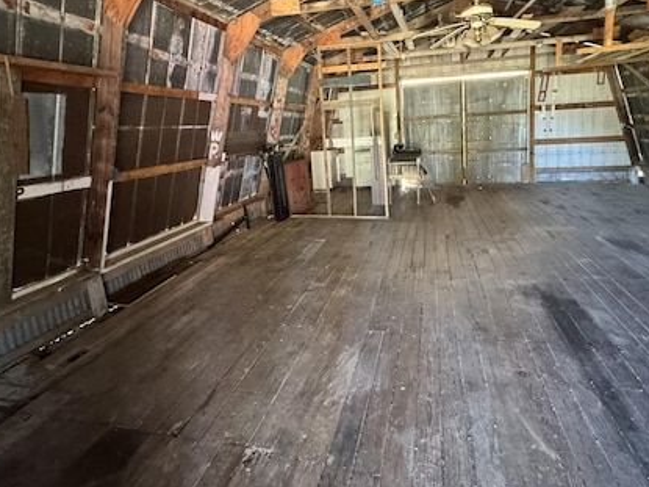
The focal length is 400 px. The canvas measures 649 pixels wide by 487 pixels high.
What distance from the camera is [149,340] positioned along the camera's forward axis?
119 inches

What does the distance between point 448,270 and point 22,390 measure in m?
3.46

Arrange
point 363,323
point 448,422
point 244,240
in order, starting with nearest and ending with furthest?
1. point 448,422
2. point 363,323
3. point 244,240

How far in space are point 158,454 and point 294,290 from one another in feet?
6.20

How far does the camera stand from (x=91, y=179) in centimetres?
323

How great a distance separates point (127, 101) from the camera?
11.2ft

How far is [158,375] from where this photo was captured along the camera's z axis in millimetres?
2625

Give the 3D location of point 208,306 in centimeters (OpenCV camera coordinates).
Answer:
(-98, 50, 351)

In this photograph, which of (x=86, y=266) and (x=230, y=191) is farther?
(x=230, y=191)

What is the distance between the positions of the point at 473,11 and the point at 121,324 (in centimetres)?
412

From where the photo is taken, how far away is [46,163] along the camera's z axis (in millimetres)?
2854

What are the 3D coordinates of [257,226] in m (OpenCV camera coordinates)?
(-1.03, -0.31, 6.15)

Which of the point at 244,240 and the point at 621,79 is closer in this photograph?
the point at 244,240

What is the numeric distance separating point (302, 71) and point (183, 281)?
4.39 m

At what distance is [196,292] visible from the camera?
12.5ft

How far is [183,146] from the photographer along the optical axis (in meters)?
4.38

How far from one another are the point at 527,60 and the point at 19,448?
32.8 ft

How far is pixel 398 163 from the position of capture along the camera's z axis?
7724 millimetres

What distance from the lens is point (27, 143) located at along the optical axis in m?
2.56

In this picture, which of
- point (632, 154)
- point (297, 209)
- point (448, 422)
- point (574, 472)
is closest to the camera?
point (574, 472)

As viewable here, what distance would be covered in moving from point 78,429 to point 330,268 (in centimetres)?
253

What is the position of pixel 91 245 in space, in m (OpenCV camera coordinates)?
(-2.00, -0.02, 3.47)
